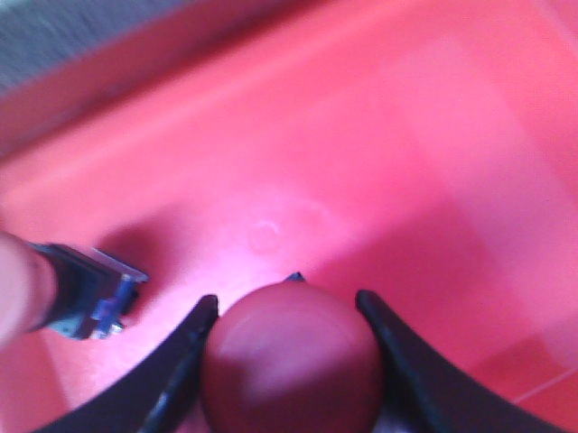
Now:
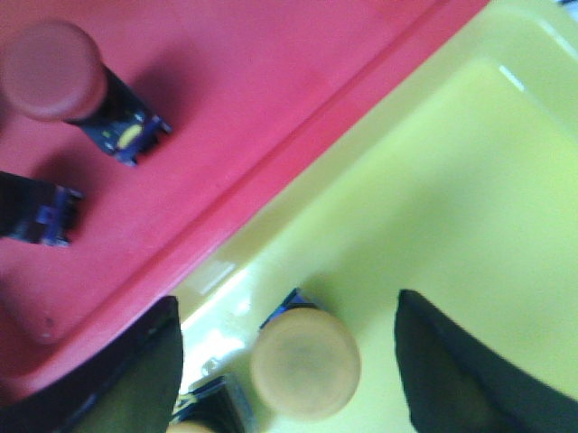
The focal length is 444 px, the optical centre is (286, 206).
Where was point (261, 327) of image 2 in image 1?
out of view
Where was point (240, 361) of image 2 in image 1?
out of view
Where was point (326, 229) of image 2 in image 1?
out of view
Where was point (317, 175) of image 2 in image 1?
out of view
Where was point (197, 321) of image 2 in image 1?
out of view
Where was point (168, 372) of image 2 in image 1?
on the gripper
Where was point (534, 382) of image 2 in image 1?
on the gripper
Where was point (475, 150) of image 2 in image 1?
out of view
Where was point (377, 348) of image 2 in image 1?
out of view
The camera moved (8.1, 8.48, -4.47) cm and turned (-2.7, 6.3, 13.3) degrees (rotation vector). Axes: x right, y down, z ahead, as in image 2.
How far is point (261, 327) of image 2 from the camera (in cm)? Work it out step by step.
In image 1: out of view, so can't triangulate
Estimated depth ≈ 22.6 cm
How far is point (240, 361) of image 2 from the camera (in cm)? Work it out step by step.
In image 1: out of view, so can't triangulate
Estimated depth ≈ 22.7 cm
